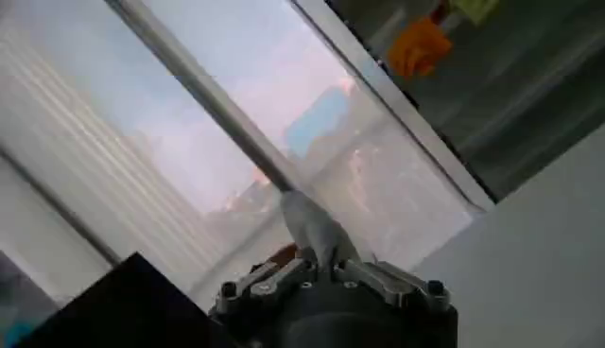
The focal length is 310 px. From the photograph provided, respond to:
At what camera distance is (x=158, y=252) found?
202.5cm

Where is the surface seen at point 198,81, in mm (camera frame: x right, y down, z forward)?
(-588, -540, 1748)

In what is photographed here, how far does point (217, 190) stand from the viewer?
6.185ft

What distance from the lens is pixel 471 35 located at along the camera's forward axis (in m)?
1.34

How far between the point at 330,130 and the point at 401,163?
0.42m

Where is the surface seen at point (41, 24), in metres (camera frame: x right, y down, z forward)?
(-1.506, -0.883, 1.782)

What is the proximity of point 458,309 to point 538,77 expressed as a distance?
3.234 ft

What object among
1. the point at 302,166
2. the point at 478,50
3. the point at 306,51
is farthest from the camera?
the point at 302,166

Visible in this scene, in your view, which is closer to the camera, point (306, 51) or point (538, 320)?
point (538, 320)

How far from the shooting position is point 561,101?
1.32 metres

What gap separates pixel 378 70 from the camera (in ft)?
3.17

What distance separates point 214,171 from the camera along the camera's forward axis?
1863 millimetres

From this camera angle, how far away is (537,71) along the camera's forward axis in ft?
3.59

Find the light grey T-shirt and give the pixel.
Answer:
(310, 226)

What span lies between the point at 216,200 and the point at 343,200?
76.4 cm

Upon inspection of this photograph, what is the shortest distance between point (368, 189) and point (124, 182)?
149.8cm

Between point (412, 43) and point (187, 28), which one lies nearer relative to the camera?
point (412, 43)

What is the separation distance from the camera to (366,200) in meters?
1.78
